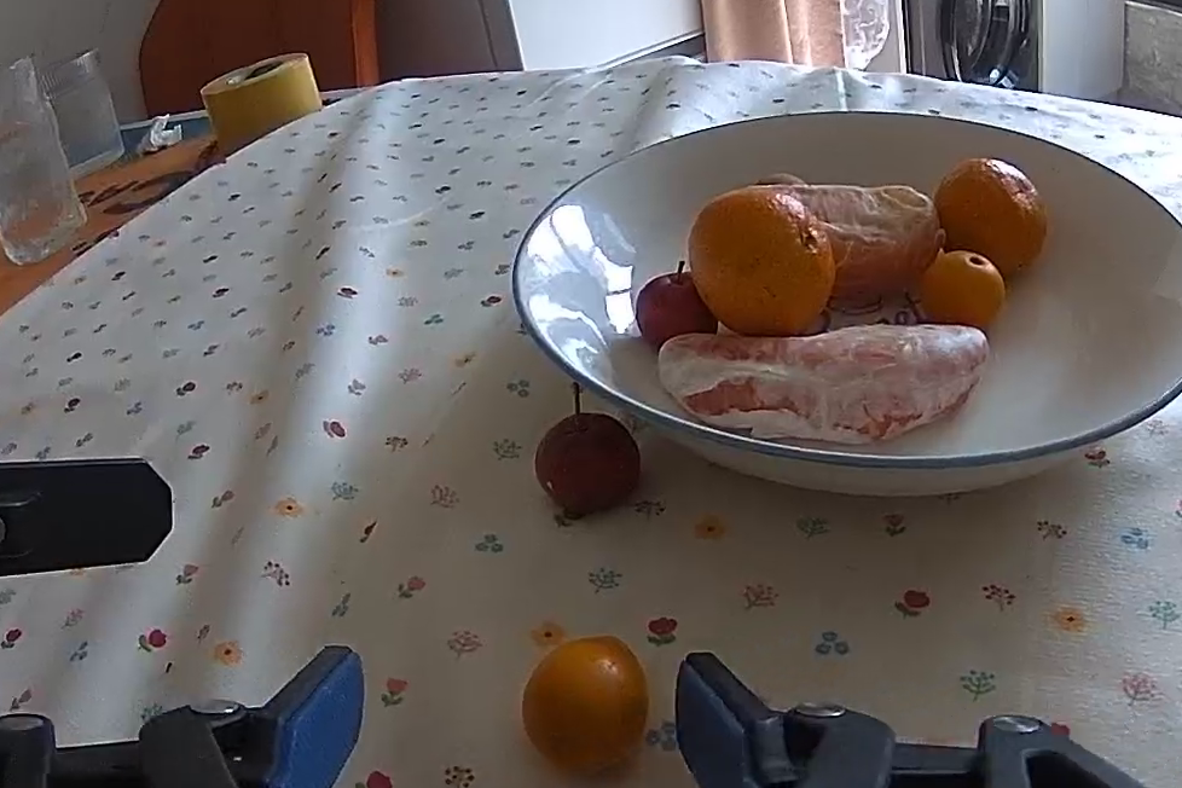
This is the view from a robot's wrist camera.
> Hey, how wide's the small round orange citrus fruit at pixel [587, 701]?
I'd say 2.4 cm.
> Give the depth of the white bowl at pixel [1105, 330] relative to the camera.
It's about 21.8 cm away.
> What's the depth of the small round orange citrus fruit at pixel [587, 701] in this frame?
Somewhere near 16.3 cm.
